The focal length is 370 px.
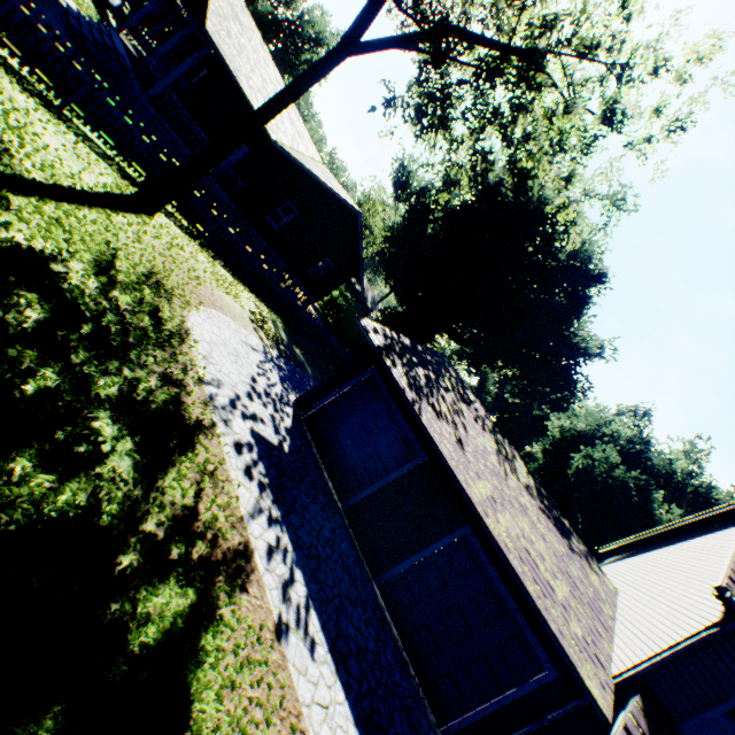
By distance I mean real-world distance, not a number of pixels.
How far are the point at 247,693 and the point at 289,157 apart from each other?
19378 mm

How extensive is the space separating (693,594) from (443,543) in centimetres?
627

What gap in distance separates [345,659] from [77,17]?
82.1ft

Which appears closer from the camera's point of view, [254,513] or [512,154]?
[254,513]

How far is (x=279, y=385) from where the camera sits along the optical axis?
12.4 m

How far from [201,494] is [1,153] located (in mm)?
6833

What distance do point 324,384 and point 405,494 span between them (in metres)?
4.56

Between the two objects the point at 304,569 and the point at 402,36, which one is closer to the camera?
the point at 304,569

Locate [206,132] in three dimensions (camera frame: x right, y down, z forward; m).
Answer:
(-8.68, -12.63, 19.77)

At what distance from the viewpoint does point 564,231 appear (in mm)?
33688

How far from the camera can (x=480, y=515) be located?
28.1ft

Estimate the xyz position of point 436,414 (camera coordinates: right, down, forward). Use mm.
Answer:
(2075, 1389, 10977)

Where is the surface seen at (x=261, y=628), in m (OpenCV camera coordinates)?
(-1.55, 3.82, 5.38)

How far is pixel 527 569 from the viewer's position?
8.44m

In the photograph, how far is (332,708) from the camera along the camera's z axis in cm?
577

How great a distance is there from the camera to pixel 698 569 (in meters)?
10.4

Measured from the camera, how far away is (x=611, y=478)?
3544 cm

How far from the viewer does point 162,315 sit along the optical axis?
8023 millimetres

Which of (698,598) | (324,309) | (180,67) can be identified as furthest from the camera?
(324,309)

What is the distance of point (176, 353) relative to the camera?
7652 millimetres

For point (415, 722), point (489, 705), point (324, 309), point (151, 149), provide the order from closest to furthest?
1. point (415, 722)
2. point (489, 705)
3. point (151, 149)
4. point (324, 309)

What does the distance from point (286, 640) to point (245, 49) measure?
68.6 ft

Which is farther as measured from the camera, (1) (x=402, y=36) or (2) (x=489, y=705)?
(1) (x=402, y=36)
